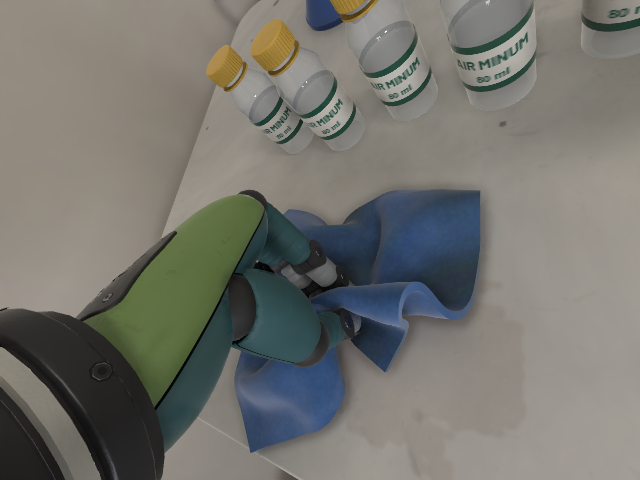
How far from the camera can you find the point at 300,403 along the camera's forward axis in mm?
177

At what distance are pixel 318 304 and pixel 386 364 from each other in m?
0.051

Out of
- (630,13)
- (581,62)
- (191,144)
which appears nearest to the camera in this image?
(630,13)

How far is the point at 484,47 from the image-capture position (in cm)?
15.0

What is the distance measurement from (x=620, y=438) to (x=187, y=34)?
67.0 cm

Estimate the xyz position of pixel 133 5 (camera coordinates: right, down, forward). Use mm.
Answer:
(-276, -346, 440)

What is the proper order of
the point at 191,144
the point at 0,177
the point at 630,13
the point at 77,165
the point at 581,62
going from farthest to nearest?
the point at 191,144 > the point at 77,165 > the point at 0,177 > the point at 581,62 > the point at 630,13

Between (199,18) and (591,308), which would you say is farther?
(199,18)

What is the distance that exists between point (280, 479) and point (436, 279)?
27.09 inches

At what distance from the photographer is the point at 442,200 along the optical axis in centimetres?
16.5

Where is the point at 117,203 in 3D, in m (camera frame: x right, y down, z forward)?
(-0.281, -0.051, 0.414)

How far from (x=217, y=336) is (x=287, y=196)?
0.693 feet

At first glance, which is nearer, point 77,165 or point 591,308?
point 591,308

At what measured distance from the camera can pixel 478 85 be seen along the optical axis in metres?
0.173

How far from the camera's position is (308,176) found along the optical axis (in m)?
0.274

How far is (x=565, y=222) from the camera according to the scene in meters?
0.146

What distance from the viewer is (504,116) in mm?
184

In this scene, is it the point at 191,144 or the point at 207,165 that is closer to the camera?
the point at 207,165

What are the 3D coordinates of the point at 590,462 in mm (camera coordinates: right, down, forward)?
(104, 86, 115)

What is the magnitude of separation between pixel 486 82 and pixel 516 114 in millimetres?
30

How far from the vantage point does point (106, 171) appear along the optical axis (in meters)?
0.405

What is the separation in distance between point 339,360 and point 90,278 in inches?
14.45

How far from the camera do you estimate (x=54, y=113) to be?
1.195ft
